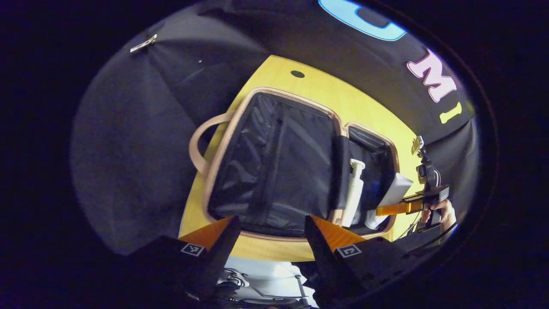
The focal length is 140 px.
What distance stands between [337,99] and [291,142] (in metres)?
0.30

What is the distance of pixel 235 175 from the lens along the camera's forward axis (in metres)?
0.25

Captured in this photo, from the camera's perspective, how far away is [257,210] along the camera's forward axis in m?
0.24

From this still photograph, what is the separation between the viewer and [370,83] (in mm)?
395

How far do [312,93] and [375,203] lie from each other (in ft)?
1.45

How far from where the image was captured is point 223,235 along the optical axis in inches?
3.77

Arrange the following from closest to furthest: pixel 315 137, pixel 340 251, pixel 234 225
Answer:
pixel 340 251 < pixel 234 225 < pixel 315 137

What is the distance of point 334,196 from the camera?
266 millimetres

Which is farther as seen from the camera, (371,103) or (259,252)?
(371,103)

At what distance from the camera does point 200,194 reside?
252mm

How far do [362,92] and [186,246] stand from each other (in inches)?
29.44

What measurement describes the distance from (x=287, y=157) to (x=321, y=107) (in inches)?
6.97

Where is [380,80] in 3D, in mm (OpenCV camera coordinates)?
(417, -352, 354)

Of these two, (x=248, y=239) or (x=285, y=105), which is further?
(x=285, y=105)

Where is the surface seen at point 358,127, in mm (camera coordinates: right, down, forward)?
(216, -91, 319)

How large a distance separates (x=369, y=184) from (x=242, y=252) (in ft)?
1.22

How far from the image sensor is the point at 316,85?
1.432 feet

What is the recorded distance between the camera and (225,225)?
0.379 feet

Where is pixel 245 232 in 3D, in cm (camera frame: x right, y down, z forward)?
(-5.4, 14.7, 20.2)

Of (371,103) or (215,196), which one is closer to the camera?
(215,196)

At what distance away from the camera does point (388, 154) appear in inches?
12.91

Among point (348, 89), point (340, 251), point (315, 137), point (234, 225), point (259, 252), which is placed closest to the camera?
point (340, 251)

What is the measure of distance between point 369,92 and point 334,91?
0.655 feet
